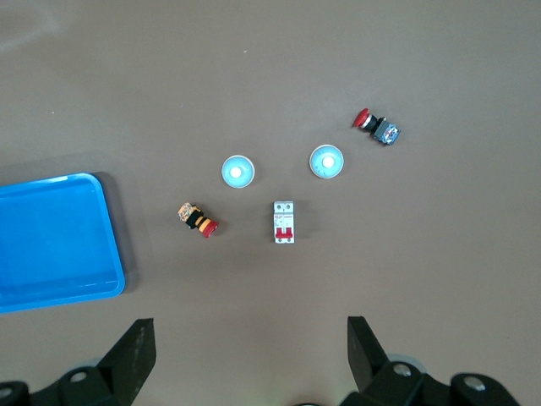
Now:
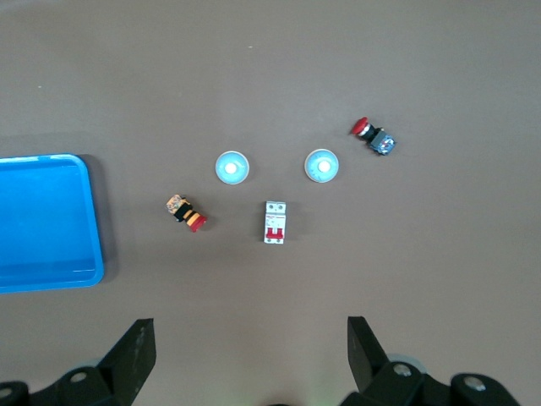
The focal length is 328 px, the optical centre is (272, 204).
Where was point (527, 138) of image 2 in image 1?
out of view
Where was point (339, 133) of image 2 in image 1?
[341, 127]
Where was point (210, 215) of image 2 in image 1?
[220, 220]
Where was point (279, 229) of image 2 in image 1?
[288, 228]
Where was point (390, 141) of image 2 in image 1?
[394, 130]
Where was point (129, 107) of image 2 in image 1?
[135, 123]
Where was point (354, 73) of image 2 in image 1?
[351, 65]
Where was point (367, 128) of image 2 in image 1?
[368, 119]
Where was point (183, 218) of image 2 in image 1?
[194, 225]
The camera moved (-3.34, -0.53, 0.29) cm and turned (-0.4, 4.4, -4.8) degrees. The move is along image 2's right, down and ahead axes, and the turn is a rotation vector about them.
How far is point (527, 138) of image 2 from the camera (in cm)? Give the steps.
Match in image 1: out of view, so can't triangulate
Depth by eye ≈ 62.4 cm
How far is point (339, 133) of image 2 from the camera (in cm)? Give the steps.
Match in image 1: (341, 127)
Lens distortion: small
Without the rotation = (341, 127) rotated by (0.4, -4.4, 4.8) degrees = (321, 131)
Disparity in x = 321 − 339 = -18 px
Pixels from centre = 321 − 272 = 49 px
Depth = (focal length × move right − pixels from centre × move ahead) ÷ disparity = (328 × (-3.34) − 49 × 0.29) ÷ (-18) = (-1095.52 − 14.21) ÷ (-18) = -1109.73 ÷ (-18) = 61.7 cm
